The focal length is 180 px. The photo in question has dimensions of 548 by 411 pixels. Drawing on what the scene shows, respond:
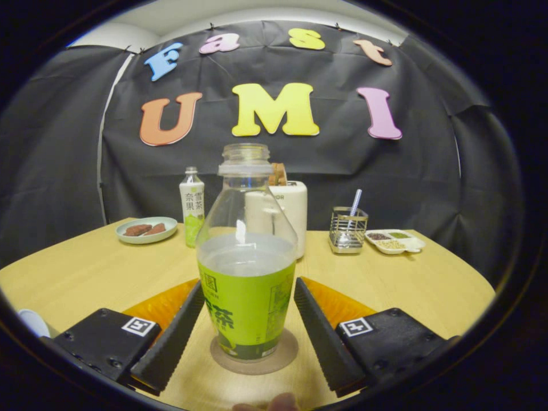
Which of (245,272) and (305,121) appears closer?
(245,272)

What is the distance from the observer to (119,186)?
0.633 m

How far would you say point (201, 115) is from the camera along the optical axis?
60.2 cm

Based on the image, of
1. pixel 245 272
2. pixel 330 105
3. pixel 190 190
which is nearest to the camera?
pixel 245 272

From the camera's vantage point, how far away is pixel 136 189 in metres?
0.638

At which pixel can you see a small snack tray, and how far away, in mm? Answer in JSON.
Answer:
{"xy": [395, 241], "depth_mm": 403}

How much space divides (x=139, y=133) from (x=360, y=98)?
0.972m

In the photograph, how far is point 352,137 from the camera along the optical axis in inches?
23.21

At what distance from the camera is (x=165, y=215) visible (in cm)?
66.0

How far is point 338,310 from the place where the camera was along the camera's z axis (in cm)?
9.4

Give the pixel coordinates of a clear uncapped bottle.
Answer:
(246, 268)

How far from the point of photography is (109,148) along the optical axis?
0.583 m

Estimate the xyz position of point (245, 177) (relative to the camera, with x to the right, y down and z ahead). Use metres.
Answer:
(-0.018, -0.021, 0.115)

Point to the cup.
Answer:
(33,321)

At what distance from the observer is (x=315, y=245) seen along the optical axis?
1.469ft

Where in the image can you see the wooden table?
(87, 274)

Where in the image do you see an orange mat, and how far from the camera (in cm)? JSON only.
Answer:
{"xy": [338, 306], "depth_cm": 9.9}

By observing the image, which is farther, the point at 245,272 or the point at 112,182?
the point at 112,182

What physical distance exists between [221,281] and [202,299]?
54 mm

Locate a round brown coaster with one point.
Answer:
[281,358]

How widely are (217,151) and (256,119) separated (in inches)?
7.95

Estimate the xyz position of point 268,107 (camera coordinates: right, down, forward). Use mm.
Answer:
(-11, -422, 598)

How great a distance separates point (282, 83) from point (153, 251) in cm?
80.7
